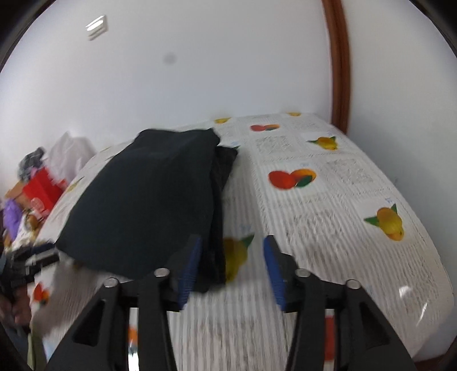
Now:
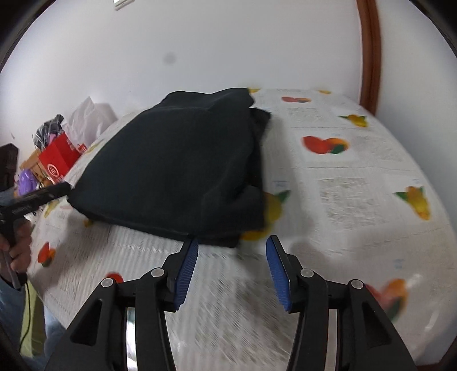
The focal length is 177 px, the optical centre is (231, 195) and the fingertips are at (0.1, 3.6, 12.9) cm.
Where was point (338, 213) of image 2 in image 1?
[304, 251]
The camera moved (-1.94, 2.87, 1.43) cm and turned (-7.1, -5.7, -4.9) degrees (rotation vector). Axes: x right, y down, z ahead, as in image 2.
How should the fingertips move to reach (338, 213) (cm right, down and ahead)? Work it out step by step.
Same point in image 1: (304, 251)
Lens distortion: too large to triangulate
Estimated depth ≈ 15.3 cm
Right of the camera ≈ 10.8 cm
Down from the camera ≈ 1.8 cm
Offset = (right, down, depth) − fingertips = (10.8, 1.8, 15.3) − (0.1, 3.6, 12.9) = (10.7, -1.8, 2.4) cm
Would closing now pinch that exact spot? no
